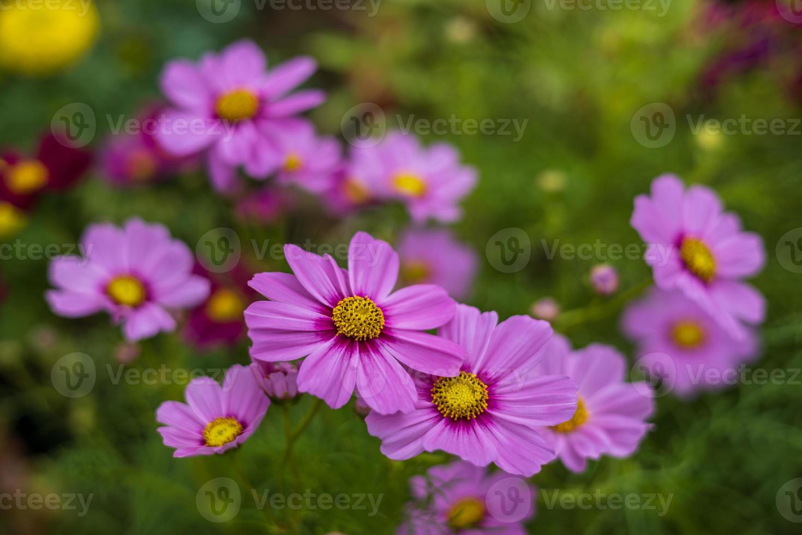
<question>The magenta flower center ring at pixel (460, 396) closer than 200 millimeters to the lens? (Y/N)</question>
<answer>N</answer>
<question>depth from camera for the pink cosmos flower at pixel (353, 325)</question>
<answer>307 millimeters</answer>
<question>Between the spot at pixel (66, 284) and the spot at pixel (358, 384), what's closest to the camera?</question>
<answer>the spot at pixel (358, 384)</answer>
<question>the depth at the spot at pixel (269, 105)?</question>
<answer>419 millimeters</answer>
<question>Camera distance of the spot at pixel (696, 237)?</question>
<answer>384 millimeters</answer>
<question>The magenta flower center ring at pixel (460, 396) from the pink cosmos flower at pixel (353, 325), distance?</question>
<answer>41 millimeters</answer>
